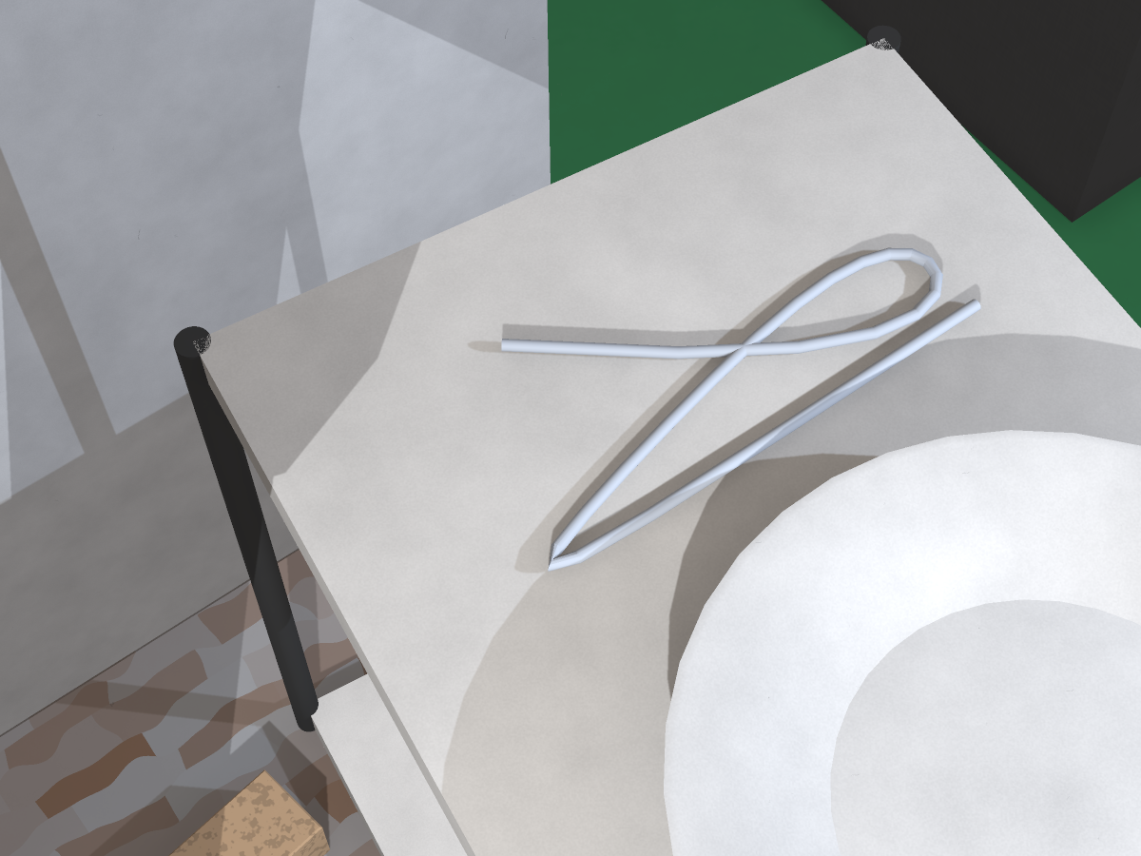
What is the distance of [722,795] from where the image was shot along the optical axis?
500mm

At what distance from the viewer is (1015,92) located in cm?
212.2

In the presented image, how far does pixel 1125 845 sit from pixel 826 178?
0.245 m

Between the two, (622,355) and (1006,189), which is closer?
(622,355)

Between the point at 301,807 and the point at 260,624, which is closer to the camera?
the point at 301,807

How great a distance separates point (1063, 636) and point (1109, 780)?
44mm

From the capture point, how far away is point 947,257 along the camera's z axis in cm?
61.6

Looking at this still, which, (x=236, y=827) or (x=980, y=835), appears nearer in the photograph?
(x=980, y=835)

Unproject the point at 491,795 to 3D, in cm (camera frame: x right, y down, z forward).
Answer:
(-2.2, 10.3, 51.7)

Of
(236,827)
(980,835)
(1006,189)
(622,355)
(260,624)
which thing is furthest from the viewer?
(260,624)

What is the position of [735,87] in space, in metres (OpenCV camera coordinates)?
(0.203, -0.420, 2.280)

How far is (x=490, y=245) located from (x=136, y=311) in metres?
0.563

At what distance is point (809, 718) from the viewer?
0.521 metres

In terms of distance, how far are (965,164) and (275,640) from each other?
34.6 centimetres

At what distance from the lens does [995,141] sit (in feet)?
7.228

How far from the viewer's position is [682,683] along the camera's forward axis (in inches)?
20.09

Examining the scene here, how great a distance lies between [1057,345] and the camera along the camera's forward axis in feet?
1.958

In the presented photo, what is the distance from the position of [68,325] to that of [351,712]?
373mm

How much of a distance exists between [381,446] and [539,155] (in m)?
0.734

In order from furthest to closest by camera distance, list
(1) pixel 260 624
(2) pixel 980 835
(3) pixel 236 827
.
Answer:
(1) pixel 260 624 → (3) pixel 236 827 → (2) pixel 980 835

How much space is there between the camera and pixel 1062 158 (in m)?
2.113

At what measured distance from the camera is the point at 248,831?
31.59 inches

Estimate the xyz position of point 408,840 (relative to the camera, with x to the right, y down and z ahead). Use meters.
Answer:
(-0.071, 0.181, 0.815)
